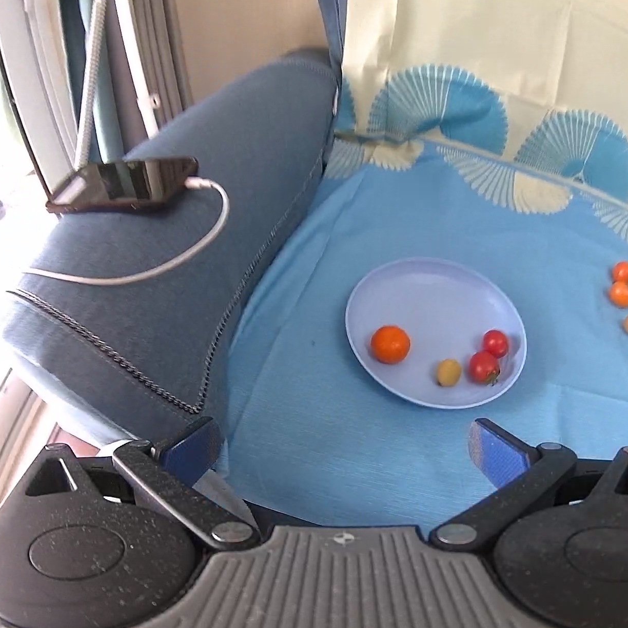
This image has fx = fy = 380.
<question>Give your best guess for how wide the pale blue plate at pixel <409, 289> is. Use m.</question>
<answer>0.194m.</answer>
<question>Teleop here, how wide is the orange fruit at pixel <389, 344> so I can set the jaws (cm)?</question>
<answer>3.7cm.</answer>
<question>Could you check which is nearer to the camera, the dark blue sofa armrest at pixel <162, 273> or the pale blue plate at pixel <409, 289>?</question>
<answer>The dark blue sofa armrest.</answer>
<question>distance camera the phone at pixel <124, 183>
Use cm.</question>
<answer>28.5cm.</answer>
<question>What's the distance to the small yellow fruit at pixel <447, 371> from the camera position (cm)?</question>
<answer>35.3cm.</answer>
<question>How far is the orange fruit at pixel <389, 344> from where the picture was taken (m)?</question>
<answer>0.362m.</answer>
